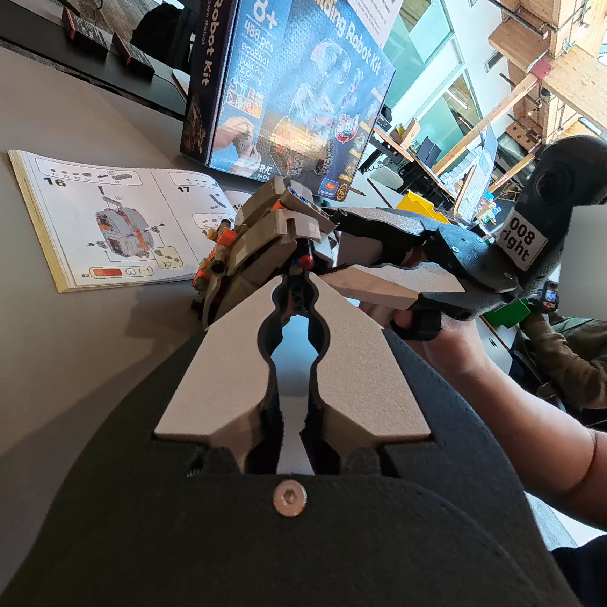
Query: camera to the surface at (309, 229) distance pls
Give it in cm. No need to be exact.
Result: It's 15 cm away.
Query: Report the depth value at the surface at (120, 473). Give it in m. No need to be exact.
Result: Maybe 0.06 m.
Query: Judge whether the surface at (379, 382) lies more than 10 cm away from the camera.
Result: No.
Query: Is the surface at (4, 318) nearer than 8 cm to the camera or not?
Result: No.
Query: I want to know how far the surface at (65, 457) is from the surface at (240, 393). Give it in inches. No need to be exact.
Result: Just about 5 in.
